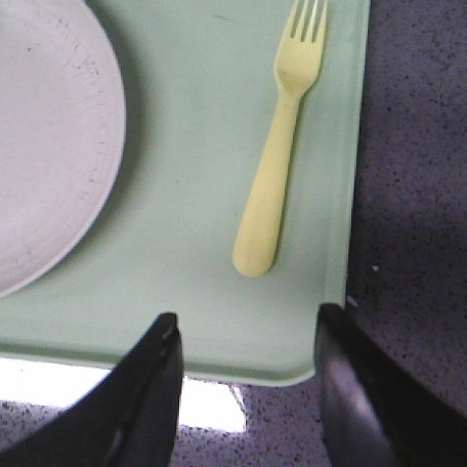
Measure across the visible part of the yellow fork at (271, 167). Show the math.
Real size ≈ 15.7 cm
Endpoints: (246, 274), (310, 10)
Size in the image = √((310 - 246)² + (274 - 10)²) = 272 px
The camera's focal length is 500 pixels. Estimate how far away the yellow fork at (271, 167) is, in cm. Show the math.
Depth = focal length · real size / size in the image = 500 · 15.7 / 272 = 28.9 cm
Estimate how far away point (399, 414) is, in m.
0.071
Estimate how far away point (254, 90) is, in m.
0.290
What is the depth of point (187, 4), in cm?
29.6
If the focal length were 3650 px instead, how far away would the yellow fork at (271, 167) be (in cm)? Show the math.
Depth = focal length · real size / size in the image = 3650 · 15.7 / 272 = 210.7 cm
